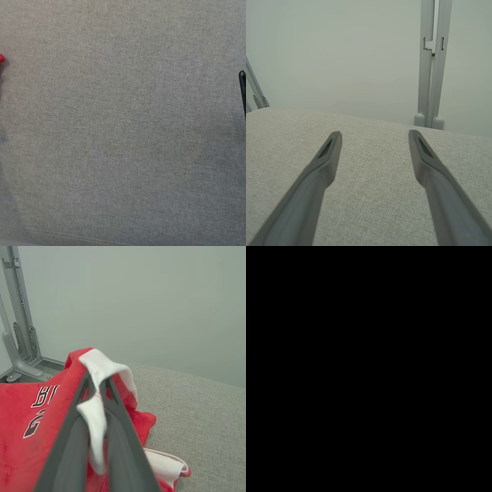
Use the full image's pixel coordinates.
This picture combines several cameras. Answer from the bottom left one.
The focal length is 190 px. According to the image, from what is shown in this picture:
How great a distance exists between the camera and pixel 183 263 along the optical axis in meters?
0.508

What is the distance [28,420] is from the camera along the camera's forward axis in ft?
0.484

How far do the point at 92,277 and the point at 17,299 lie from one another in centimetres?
35.8

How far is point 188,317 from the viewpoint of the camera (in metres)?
0.580

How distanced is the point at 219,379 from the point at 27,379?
757 millimetres

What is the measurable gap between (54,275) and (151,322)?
0.383m

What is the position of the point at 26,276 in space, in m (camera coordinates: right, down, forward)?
(-0.373, -0.364, 0.663)

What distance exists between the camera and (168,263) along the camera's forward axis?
0.519 meters

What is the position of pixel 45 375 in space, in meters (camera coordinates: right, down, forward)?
(-0.343, 0.028, 0.782)

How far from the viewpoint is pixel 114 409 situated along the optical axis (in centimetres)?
7.6

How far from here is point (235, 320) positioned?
1.797 ft

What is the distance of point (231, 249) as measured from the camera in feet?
1.535

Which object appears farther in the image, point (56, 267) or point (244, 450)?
point (56, 267)

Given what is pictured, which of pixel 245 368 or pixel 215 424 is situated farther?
pixel 245 368

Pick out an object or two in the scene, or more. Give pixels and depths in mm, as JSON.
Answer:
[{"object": "garment", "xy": [10, 449], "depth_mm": 128}]

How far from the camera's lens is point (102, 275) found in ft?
1.914

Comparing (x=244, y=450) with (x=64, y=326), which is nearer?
(x=244, y=450)

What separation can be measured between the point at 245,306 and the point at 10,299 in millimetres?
790
